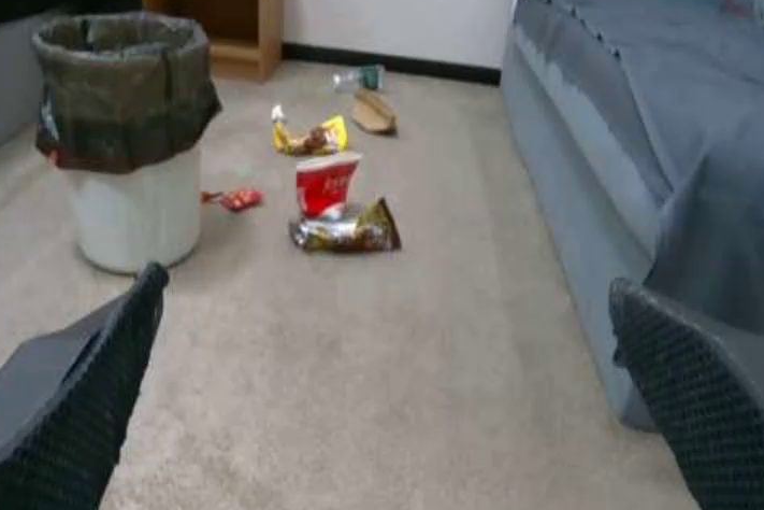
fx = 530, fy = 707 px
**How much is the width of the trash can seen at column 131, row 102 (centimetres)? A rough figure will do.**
Just about 25 centimetres.

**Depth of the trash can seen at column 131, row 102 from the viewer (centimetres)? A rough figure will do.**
72 centimetres, roughly.

